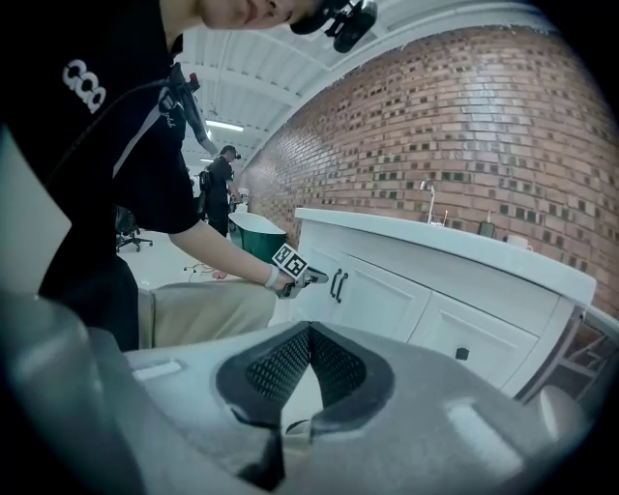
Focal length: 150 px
1. quick q: the point at [344, 125] under 220 centimeters from the cam?
Yes
2. More than 50 centimeters between the camera and the point at [352, 153]?
Yes
3. Could you estimate how far the point at [262, 269] is from the camera? Measure in centimetres.
Approx. 40.0 centimeters
4. How far apart, point to point, are the point at [276, 140] and the point at [262, 269]? Measure in centimetres.
Approx. 316.9 centimeters
5. Which one is deeper in the image, the point at [228, 126] or the point at [433, 289]?
The point at [228, 126]
6. Tell me the distance between the camera and the point at [379, 295]. Measure in centimetres.
Approx. 41.6 centimeters
7. Give me the depth of the point at [276, 140]. Measure in centimetres.
Approx. 256.3 centimeters
8. So how far is the point at [344, 125] from the point at [379, 295]? Measure in centimetres.
Approx. 146.5 centimeters
